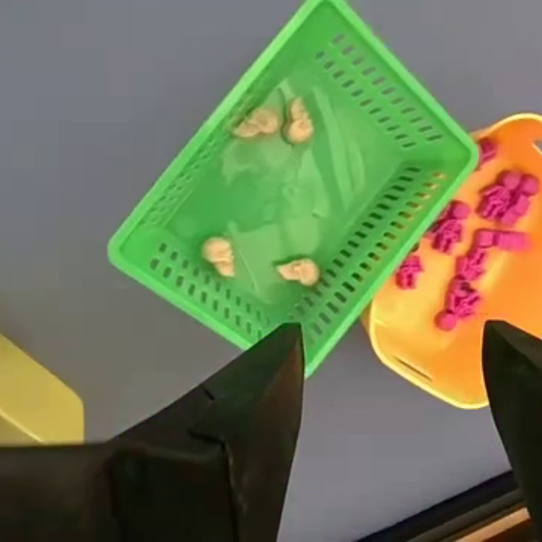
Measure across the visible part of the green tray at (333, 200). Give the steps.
Actual span ~ 14.8 cm
Edges: (200, 320), (402, 67)
Span in the image = sqrt((402 - 200)**2 + (320 - 67)**2) = 324 px
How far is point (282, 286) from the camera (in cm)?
28.7
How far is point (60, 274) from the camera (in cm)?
25.3
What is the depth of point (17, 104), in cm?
23.2
